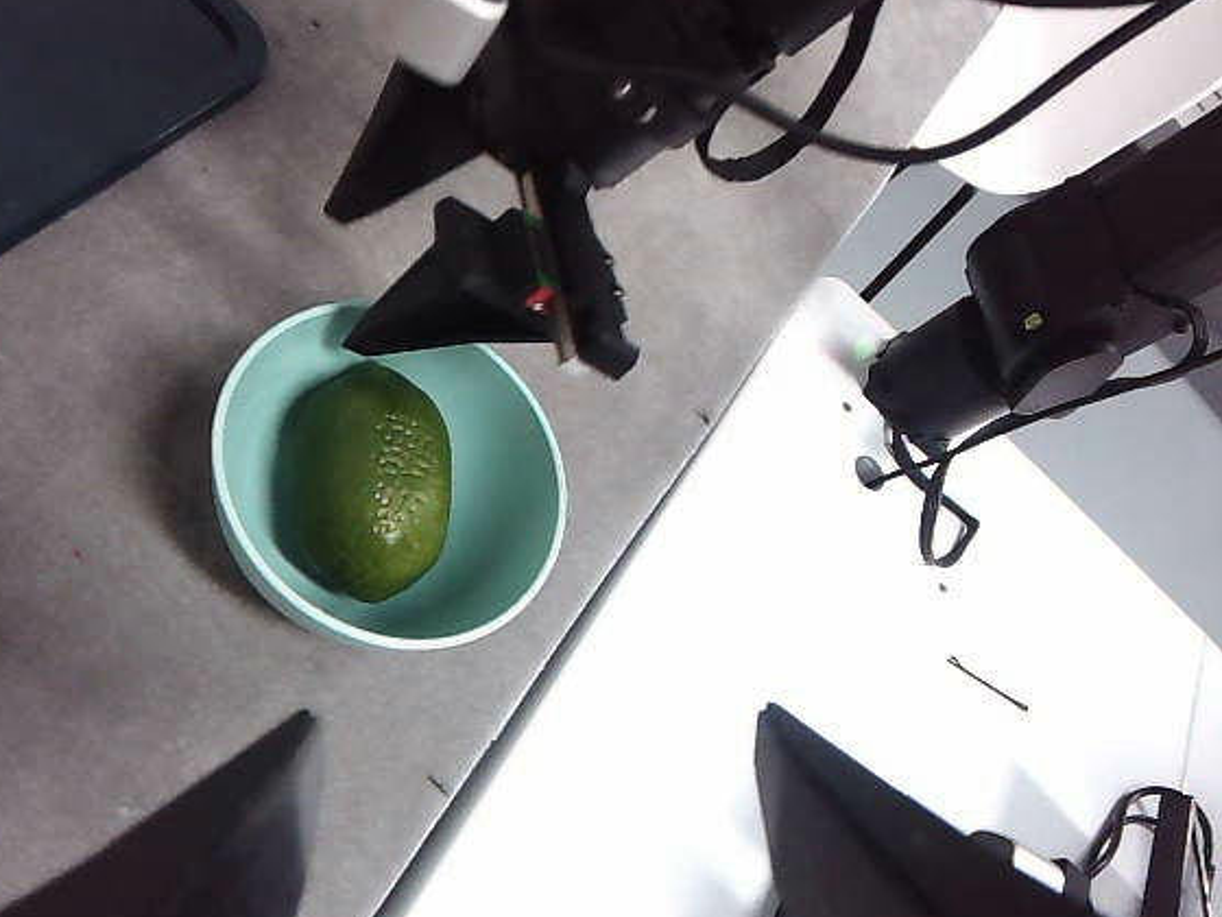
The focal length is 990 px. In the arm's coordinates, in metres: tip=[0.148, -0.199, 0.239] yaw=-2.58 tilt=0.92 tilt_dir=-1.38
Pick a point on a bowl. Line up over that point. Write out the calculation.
Bowl: at (494, 562)
Spot straight below the gripper: (232, 902)
Error right in the image ≈ 0.067 m
Error up in the image ≈ 0.109 m
Image right, in the arm's axes = (cos(yaw), sin(yaw)) = (cos(-2.58), sin(-2.58)) = (-0.846, -0.533)
Image up, in the arm's axes = (-sin(yaw), cos(yaw)) = (0.533, -0.846)
Move = error right × image right + error up × image up = 0.067 × (-0.846, -0.533) + 0.109 × (0.533, -0.846) = (0.001, -0.128) m
New position = tip + move = (0.148, -0.199) + (0.001, -0.128) = (0.149, -0.327) m
Length of the move = √(0.001² + (-0.128)²) = 0.128 m
Lined up already (within 0.02 m)? 0.128 ≥ 0.02, so no
